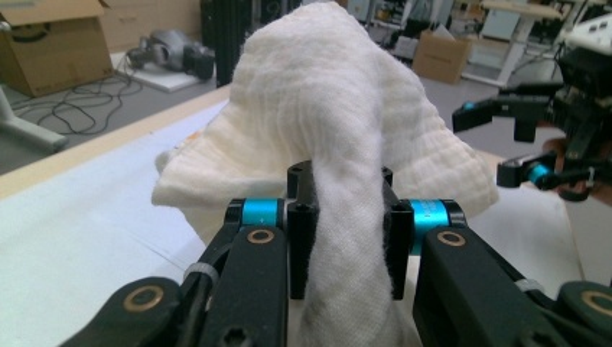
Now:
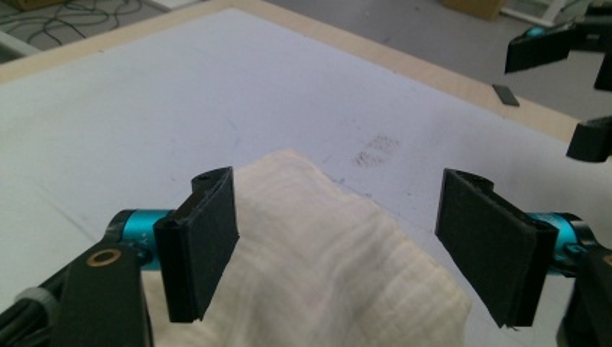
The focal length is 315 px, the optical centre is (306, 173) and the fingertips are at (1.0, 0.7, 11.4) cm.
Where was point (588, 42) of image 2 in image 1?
[503, 111]
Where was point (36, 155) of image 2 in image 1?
[122, 211]
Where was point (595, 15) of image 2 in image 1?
[504, 94]
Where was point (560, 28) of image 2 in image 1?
[483, 103]
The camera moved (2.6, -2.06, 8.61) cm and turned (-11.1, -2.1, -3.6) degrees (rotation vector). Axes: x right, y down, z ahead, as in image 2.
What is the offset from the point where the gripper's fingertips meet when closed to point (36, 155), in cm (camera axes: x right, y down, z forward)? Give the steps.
Same point in image 1: (122, 211)
Lens distortion: small
Corrected for the turn = (122, 211) rotated by (11.1, 2.1, 3.6) degrees = (137, 139)
Shift in x = 137 - 36 = 101 px
Pixels from centre = 137 - 306 = -169 px
Depth = (focal length * move right - pixels from centre * move ahead) / shift = (315 * 2.6 - (-169) * 8.61) / 101 = (819 - (-1455.09)) / 101 = 2274.09 / 101 = 22.5 cm
Right of the camera ~ -19.5 cm
Down from the camera ~ -1.3 cm
Offset = (right, down, depth) - fingertips = (-19.5, -1.3, 22.5) - (1.0, 0.7, 11.4) = (-20.5, -2.0, 11.1) cm
Between the fingers? no
